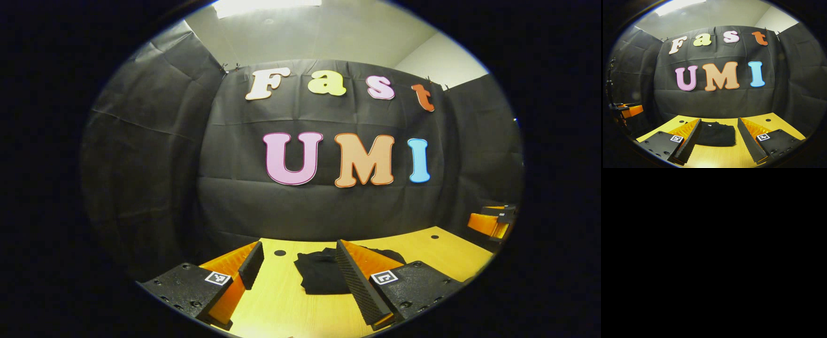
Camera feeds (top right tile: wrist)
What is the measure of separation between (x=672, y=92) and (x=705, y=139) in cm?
72.7

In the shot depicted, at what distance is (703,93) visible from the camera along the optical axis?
80.1cm

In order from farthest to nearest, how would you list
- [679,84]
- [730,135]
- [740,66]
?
1. [679,84]
2. [740,66]
3. [730,135]

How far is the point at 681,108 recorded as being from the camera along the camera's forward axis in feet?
2.76

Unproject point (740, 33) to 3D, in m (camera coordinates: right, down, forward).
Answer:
(0.309, -0.739, 0.759)

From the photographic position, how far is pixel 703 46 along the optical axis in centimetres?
82.7

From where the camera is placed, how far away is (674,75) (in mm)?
865

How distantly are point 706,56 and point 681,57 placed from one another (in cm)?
32.1

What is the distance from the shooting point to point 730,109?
29.71 inches

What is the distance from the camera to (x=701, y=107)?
802mm

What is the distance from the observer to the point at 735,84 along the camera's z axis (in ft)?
2.48

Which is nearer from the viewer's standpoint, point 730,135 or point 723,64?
point 730,135

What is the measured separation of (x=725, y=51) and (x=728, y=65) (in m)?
0.21

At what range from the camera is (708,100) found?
31.11 inches

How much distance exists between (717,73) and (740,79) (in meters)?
0.25

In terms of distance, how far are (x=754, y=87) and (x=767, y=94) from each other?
17.8 centimetres

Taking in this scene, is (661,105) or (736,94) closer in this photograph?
(736,94)

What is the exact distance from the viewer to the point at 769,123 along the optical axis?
1.508 feet

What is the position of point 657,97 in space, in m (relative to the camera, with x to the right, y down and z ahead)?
(-0.846, 0.204, 0.898)

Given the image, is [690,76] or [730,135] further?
[690,76]

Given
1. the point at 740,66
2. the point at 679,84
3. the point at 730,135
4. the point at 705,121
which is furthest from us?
the point at 679,84

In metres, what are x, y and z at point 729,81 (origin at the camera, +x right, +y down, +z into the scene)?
(0.148, -0.025, 0.763)

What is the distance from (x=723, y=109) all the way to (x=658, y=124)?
1108 mm
